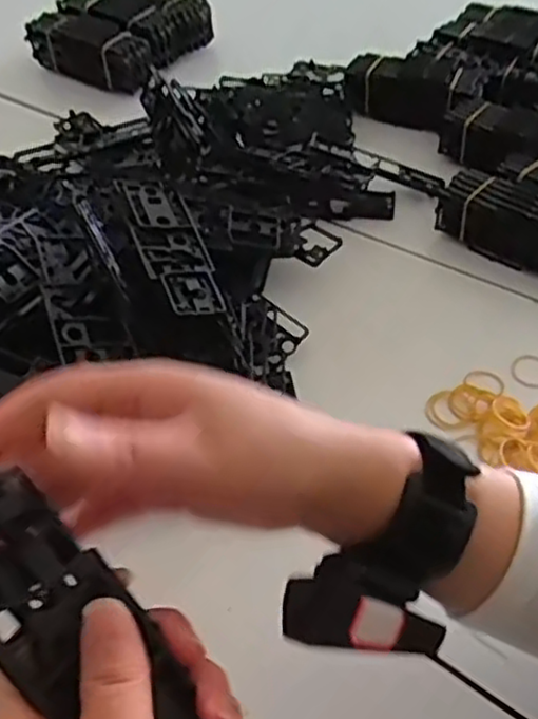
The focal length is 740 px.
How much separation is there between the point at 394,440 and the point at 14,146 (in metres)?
0.567

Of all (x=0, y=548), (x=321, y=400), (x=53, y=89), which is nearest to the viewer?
(x=0, y=548)

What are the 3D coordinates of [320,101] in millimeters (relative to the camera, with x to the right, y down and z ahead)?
(52, -236, 755)

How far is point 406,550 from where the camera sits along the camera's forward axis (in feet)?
0.944

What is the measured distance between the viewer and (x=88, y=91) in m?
0.824

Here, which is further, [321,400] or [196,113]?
[196,113]

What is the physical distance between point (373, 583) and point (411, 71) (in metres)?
0.570

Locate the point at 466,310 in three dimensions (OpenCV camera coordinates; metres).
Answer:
(0.162, -0.038, 0.606)

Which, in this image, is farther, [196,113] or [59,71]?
[59,71]

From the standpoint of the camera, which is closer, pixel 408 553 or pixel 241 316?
pixel 408 553

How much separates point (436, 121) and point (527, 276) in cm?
20.9

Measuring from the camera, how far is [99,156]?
0.701 meters

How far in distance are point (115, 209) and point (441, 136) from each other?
0.314 metres

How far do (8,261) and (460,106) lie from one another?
41.7 centimetres

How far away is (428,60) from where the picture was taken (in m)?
0.733

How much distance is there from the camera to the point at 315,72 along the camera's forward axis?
2.717 ft

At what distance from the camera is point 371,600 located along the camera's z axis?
285 mm

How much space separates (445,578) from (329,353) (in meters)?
0.313

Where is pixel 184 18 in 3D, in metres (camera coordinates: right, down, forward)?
(-0.080, -0.332, 0.833)

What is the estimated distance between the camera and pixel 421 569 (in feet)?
0.960

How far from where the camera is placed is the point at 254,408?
0.271 m

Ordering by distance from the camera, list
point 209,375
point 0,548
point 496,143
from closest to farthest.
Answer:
point 0,548
point 209,375
point 496,143

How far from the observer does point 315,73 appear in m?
0.823
